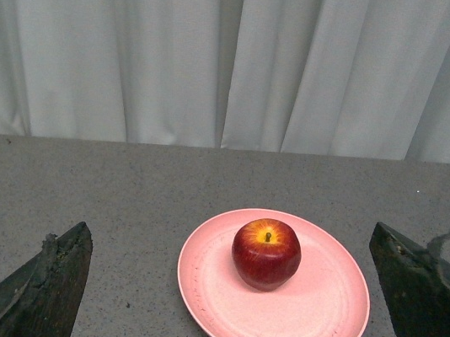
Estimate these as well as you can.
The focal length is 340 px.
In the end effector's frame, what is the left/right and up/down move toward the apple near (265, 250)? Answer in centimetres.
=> 6.7 cm right; 19.5 cm down
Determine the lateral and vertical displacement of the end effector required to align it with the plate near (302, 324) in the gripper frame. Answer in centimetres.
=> 10.8 cm right; 26.7 cm down
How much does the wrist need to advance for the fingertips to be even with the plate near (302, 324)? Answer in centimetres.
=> About 15.8 cm
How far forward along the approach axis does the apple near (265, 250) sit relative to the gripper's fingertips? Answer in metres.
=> About 0.200 m
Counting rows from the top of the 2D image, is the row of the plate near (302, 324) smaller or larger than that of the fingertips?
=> Larger
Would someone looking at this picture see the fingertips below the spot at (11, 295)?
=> No
